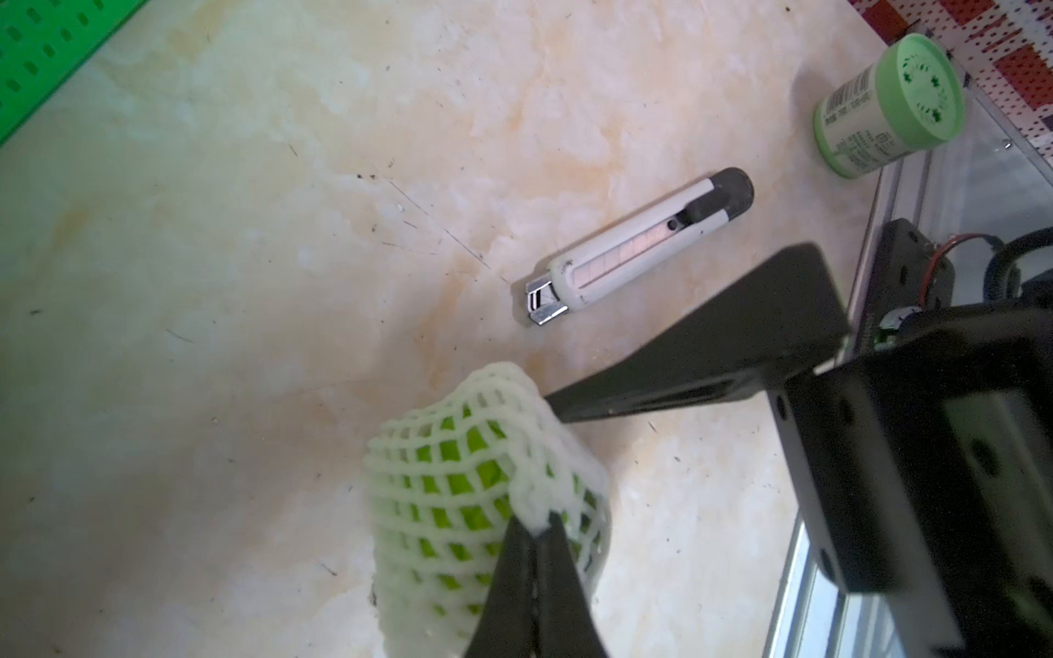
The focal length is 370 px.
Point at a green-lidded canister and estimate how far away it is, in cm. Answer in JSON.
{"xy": [894, 113], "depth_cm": 22.8}
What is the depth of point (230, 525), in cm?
13.4
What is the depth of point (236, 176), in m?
0.149
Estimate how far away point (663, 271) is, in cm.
21.0
